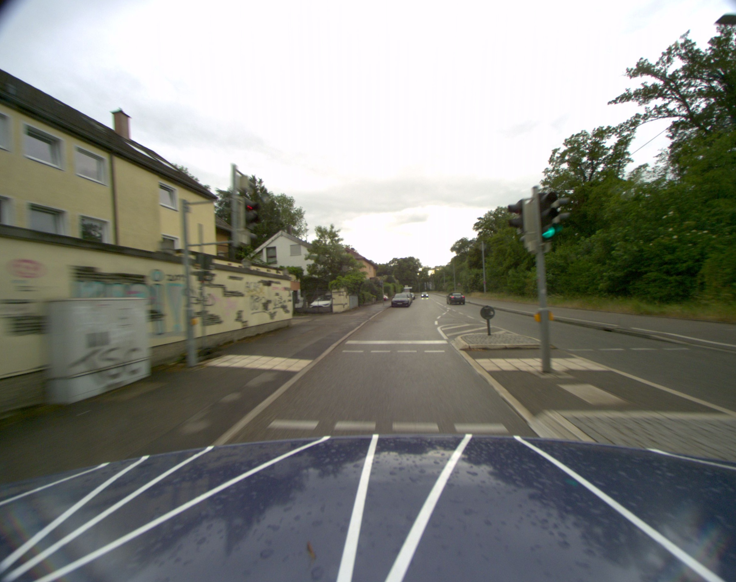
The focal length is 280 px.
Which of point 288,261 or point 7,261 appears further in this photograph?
point 288,261

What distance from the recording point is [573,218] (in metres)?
27.5

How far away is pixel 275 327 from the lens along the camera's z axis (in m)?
10.7

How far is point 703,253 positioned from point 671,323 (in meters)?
4.81

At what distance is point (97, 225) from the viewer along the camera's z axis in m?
11.7

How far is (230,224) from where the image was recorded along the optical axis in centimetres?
546

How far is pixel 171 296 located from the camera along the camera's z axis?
6.08 m

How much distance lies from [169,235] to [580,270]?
1031 inches

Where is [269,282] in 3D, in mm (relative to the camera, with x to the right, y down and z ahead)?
(-3683, -320, 10520)

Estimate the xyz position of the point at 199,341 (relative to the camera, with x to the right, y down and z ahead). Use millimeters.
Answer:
(-4091, 1238, 6822)

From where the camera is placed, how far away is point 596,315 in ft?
43.6

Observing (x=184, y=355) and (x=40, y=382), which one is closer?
(x=40, y=382)

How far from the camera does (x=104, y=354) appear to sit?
4.31m

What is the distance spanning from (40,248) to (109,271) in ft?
3.16

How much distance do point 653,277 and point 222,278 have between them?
18.0 meters

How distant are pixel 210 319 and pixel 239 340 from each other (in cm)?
141

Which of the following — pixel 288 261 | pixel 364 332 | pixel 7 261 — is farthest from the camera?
pixel 288 261

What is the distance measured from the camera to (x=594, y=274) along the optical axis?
1741 centimetres

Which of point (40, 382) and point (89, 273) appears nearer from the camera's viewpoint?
point (40, 382)

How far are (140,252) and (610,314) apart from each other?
22.6 metres

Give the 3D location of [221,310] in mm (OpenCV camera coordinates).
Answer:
(-4015, 555, 7664)

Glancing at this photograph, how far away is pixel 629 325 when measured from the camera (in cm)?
999

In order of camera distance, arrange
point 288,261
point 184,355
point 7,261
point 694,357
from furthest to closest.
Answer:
1. point 288,261
2. point 694,357
3. point 184,355
4. point 7,261
